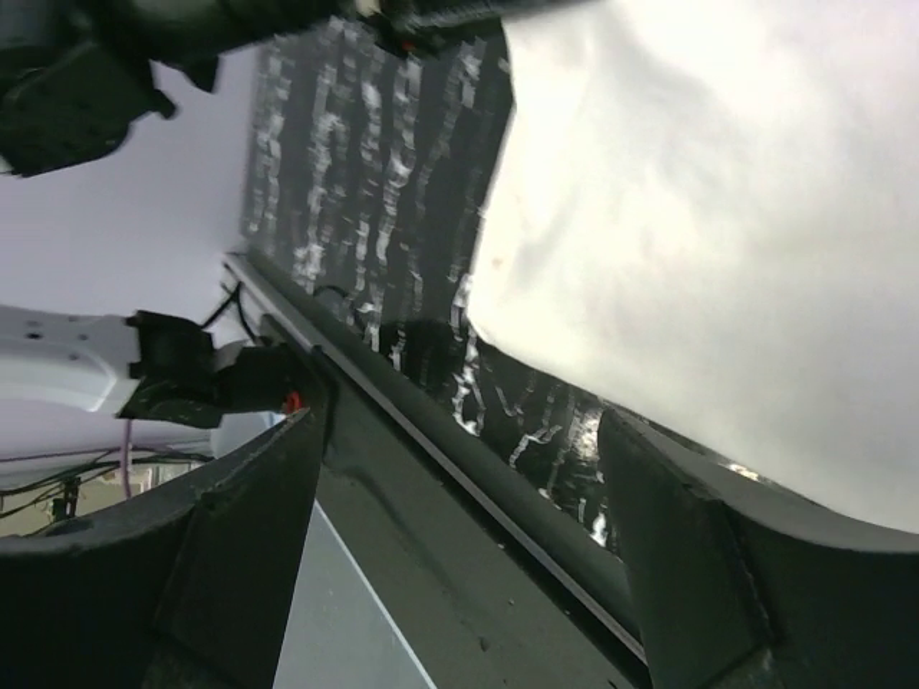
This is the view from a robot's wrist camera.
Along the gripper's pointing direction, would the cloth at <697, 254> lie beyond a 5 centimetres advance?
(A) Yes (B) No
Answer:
(A)
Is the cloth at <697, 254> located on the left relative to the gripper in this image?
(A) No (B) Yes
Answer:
(A)
